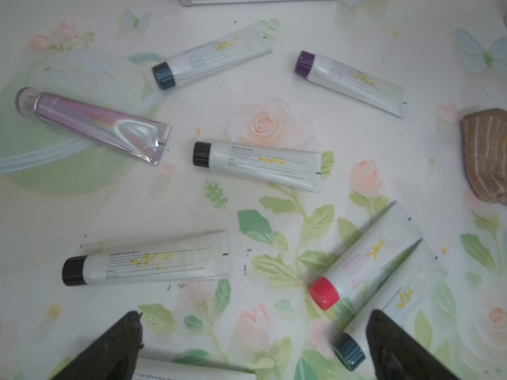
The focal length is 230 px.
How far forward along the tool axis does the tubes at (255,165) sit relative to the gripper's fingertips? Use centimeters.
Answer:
Approximately 20.1 cm.
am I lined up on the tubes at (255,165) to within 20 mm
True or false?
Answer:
True.
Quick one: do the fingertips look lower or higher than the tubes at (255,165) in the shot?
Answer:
Lower.
